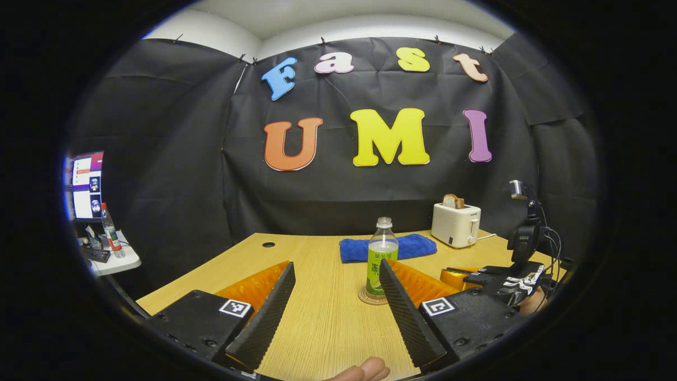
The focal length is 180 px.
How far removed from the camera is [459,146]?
0.62 metres

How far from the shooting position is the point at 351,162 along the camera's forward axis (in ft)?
2.34

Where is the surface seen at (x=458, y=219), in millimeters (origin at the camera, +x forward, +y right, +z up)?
(491, 406, -110)

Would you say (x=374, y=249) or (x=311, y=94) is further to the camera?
(x=311, y=94)

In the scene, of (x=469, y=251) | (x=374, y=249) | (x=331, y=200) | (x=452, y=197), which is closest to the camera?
(x=374, y=249)

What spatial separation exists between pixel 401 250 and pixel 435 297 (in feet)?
1.63

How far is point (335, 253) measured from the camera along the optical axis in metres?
0.56

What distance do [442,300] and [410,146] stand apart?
0.70 metres

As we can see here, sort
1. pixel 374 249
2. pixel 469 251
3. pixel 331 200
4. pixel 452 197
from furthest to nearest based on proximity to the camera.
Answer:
1. pixel 331 200
2. pixel 452 197
3. pixel 469 251
4. pixel 374 249

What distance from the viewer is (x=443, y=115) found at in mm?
634

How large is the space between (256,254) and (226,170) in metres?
0.54

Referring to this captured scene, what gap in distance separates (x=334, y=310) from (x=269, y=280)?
252 millimetres

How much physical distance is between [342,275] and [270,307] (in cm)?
38.3

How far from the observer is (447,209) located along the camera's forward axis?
55.7 cm

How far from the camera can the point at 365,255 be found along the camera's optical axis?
20.18 inches

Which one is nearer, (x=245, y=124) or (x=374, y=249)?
(x=374, y=249)

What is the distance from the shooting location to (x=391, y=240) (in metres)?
0.30

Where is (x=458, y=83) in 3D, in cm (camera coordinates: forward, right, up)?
(58.3, 62.0, 61.6)

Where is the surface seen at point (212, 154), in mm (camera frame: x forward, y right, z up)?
(708, -630, 205)

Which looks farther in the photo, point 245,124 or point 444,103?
point 245,124

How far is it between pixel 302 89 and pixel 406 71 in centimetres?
54.5

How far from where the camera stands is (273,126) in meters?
0.77

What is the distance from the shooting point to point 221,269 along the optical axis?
0.37 meters
